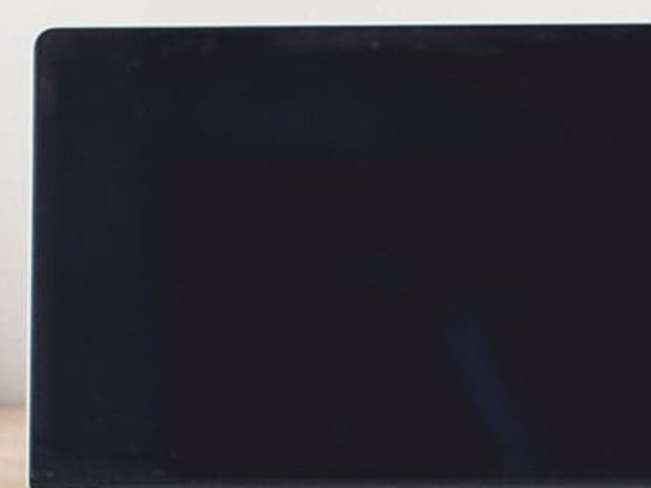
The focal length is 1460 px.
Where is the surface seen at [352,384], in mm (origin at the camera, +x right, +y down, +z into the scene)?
(19, 100, 1033)

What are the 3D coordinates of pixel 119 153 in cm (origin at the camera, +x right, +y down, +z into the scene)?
(-15, -6, 104)

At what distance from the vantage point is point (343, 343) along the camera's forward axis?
1.03 metres

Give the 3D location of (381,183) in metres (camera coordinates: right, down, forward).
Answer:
(0.04, -0.04, 1.03)

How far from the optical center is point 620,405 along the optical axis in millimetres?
1024

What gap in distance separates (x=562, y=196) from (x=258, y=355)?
242mm

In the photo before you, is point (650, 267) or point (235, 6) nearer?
point (650, 267)

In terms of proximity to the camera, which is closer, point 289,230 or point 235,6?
point 289,230

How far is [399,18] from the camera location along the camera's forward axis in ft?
3.99

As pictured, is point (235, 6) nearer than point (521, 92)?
No

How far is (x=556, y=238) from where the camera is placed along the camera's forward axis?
1.02 meters

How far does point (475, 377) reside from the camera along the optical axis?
40.5 inches

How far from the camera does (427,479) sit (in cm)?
102

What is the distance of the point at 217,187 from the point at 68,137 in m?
0.11

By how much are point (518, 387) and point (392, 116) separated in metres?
0.21

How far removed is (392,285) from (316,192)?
0.28 feet

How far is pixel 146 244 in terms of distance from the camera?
104 cm

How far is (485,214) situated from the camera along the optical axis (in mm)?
1024

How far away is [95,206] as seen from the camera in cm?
104

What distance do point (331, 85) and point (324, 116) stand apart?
0.02m

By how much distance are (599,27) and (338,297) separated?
0.26 metres
